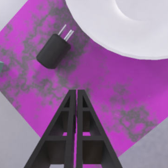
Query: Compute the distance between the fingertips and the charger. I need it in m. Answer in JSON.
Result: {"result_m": 0.113}
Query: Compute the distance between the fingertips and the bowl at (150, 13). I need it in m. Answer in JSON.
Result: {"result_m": 0.171}
